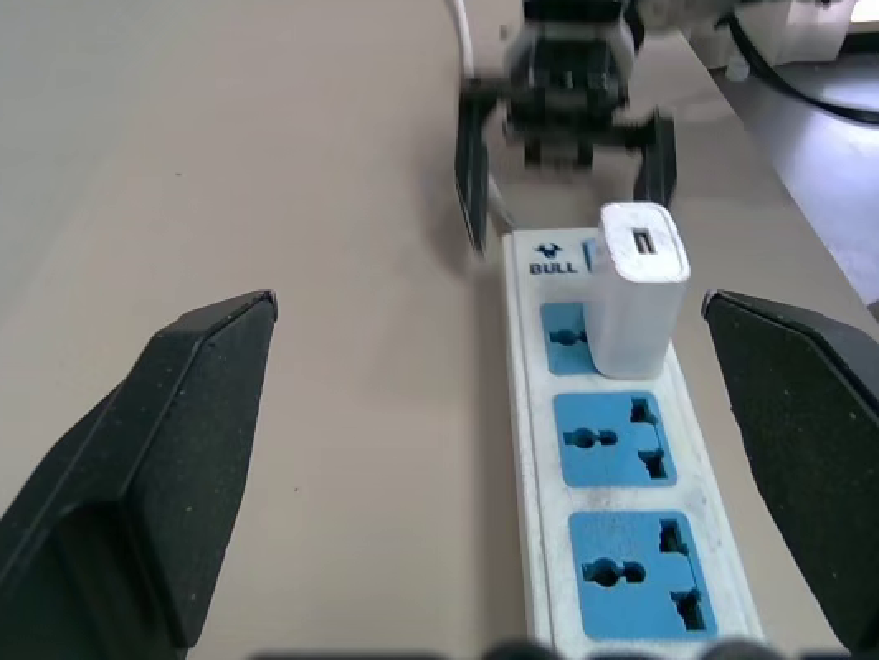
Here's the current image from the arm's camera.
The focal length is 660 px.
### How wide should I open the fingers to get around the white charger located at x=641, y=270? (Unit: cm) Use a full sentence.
The breadth of the white charger located at x=641, y=270 is about 2.9 centimetres.

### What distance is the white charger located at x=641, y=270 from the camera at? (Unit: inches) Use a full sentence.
Along the camera's viewing axis, the white charger located at x=641, y=270 is 7.6 inches out.

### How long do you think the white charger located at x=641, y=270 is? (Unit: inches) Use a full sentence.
End to end, the white charger located at x=641, y=270 spans about 2.3 inches.

